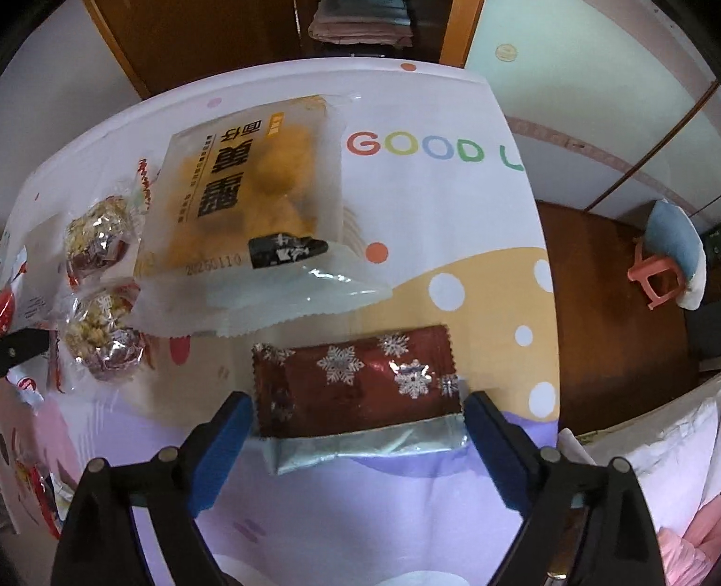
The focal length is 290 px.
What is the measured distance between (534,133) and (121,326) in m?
0.91

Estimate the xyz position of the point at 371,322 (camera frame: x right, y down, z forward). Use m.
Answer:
(0.005, 0.012, 0.122)

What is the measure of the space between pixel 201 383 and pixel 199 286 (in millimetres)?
54

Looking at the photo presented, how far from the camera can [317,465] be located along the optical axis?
4.14 inches

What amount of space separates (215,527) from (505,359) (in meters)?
0.17

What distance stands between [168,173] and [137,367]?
100mm

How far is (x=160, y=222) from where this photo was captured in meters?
0.09

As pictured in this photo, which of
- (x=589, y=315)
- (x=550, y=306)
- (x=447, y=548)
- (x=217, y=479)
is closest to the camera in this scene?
(x=217, y=479)

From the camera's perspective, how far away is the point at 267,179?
0.294 feet

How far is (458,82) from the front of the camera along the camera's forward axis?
0.17 m

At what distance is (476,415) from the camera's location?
0.10 metres

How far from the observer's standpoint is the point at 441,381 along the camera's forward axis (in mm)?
108

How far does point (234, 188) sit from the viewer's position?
8.9cm

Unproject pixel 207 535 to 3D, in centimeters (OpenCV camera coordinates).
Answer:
(-7.9, 12.2, 9.1)

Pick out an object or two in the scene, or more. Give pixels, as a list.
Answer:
- pink stool (662,273)

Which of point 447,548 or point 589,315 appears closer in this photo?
point 447,548

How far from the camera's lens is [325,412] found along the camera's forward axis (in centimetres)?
9.9

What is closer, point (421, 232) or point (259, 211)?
point (259, 211)
